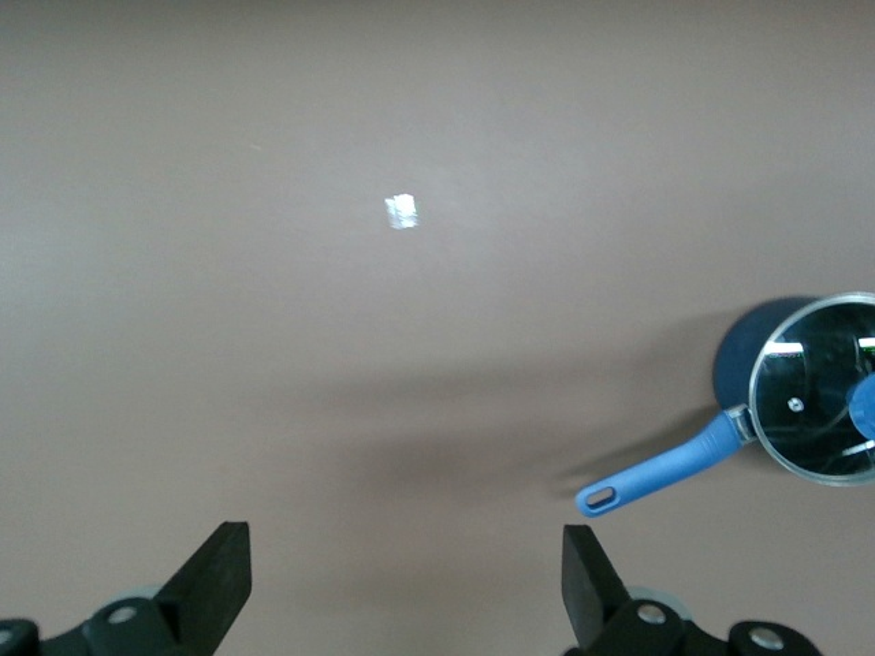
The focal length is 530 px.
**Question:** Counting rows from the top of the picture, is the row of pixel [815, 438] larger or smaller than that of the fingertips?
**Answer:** Smaller

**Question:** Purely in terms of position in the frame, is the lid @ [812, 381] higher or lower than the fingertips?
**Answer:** Higher

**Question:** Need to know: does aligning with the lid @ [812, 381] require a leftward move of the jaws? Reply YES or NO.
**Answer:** NO

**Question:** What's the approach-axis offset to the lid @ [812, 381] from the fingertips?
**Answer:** Approx. 29.6 centimeters

